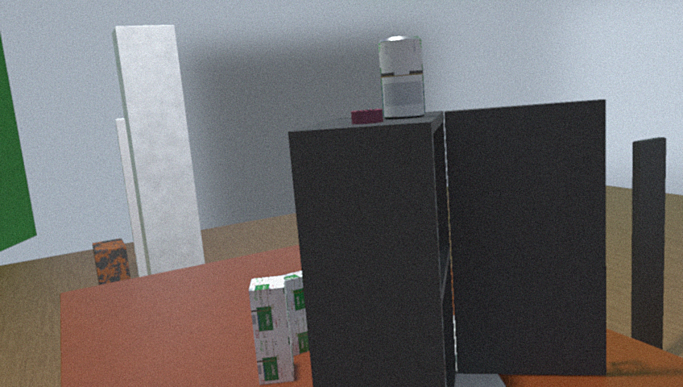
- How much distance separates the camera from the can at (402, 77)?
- Around 85.8cm.
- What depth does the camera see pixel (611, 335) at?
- Around 121.6cm.
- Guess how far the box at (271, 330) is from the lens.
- Around 111.4cm.
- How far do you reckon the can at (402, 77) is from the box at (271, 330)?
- Around 55.7cm.
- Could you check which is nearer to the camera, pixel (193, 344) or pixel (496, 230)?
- Pixel (496, 230).
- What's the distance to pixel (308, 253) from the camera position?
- Around 82.3cm.
